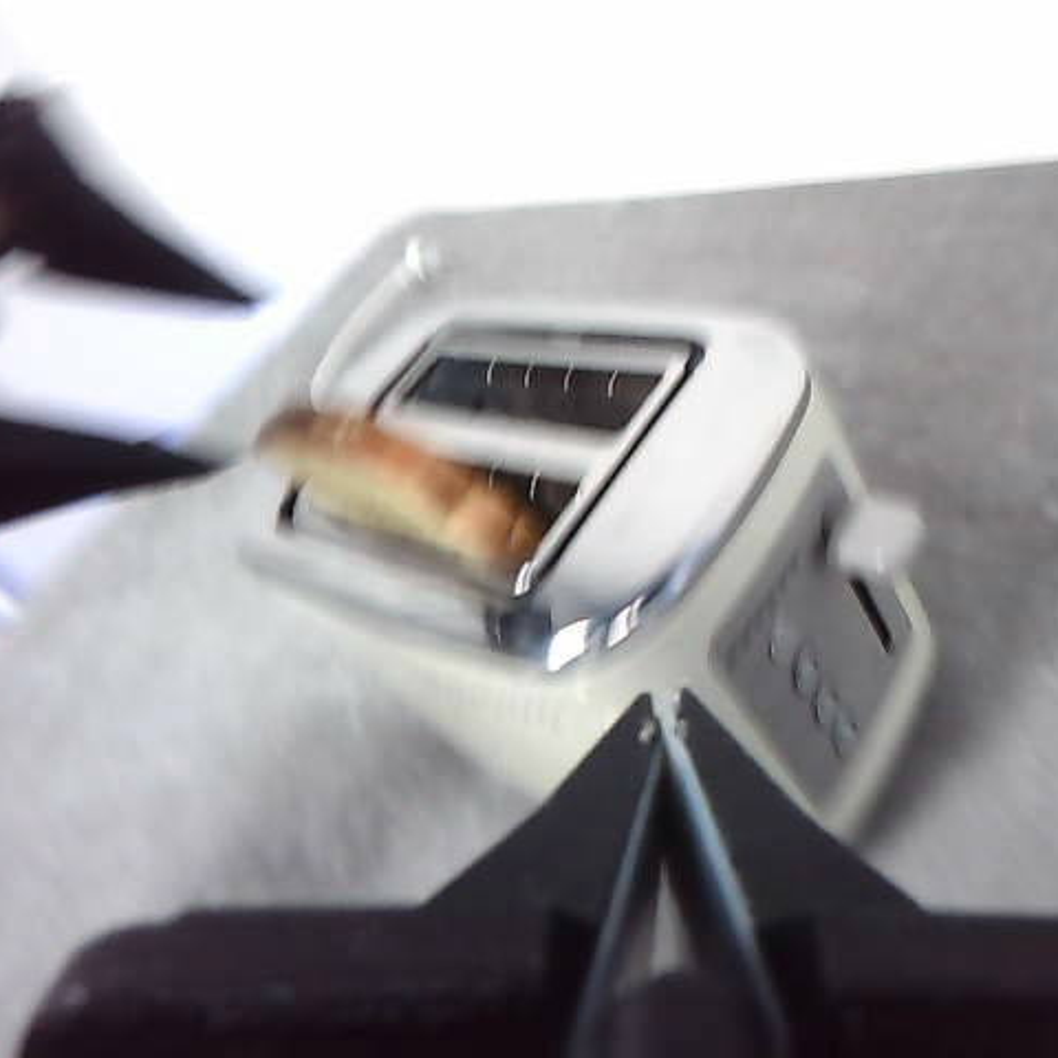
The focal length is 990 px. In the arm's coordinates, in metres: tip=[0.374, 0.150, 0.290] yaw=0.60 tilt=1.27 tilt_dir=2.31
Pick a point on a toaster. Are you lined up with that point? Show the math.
Toaster: pixel (671, 488)
Where the gripper would land if it went straight down: below the image
Error right in the image ≈ -0.034 m
Error up in the image ≈ 0.163 m
Image right, in the arm's axes = (cos(yaw), sin(yaw)) = (cos(0.60), sin(0.60)) = (0.825, 0.565)
Image up, in the arm's axes = (-sin(yaw), cos(yaw)) = (-0.565, 0.825)
Move = error right · image right + error up · image up = -0.034 · (0.825, 0.565) + 0.163 · (-0.565, 0.825) = (-0.120, 0.115) m
Goal = tip + move = (0.374, 0.150) + (-0.120, 0.115) = (0.254, 0.265) m
Distance to move = √((-0.120)² + 0.115²) = 0.166 m
Lined up (within 0.02 m)? 0.166 ≥ 0.02, so no
